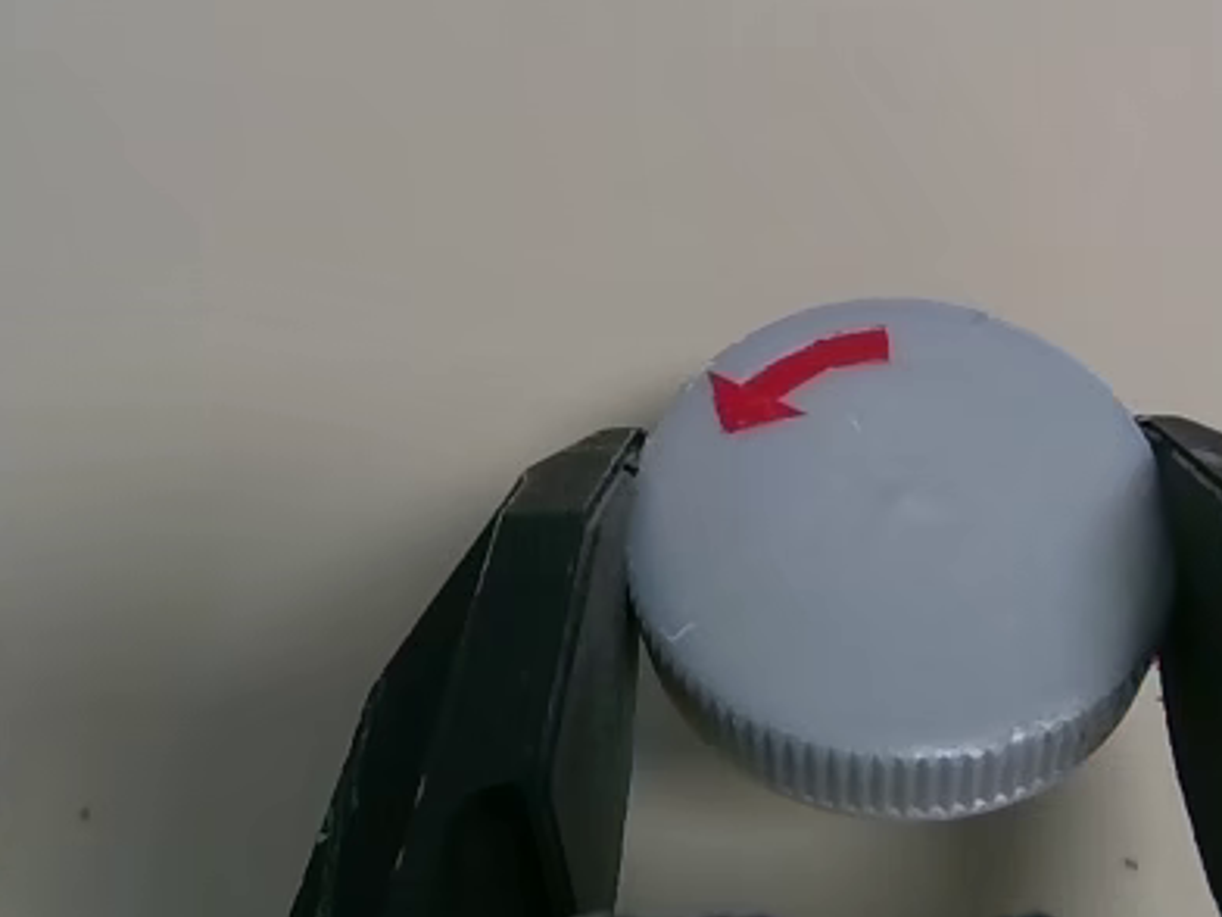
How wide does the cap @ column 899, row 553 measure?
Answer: Just about 4.8 cm.
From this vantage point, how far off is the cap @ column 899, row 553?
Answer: It's 10.6 cm away.
